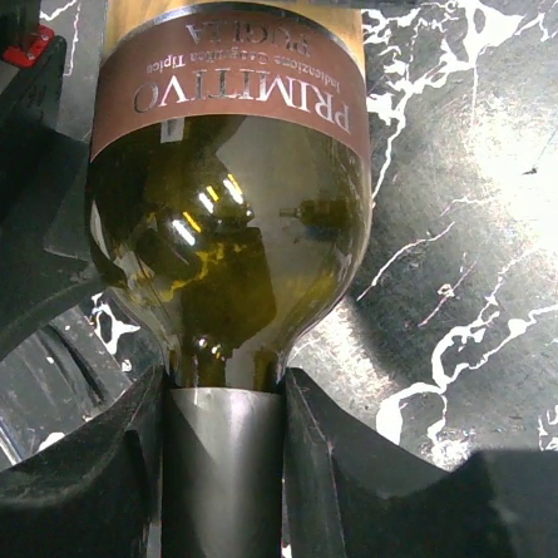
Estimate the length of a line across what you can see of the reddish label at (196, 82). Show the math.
True size ≈ 6.4 cm
Edge pixels: (99, 81), (363, 84)
Apparent size = sqrt((363 - 99)^2 + (84 - 81)^2) = 264 px
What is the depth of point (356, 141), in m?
0.127
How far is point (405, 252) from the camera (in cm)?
24.2
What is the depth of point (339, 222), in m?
0.121
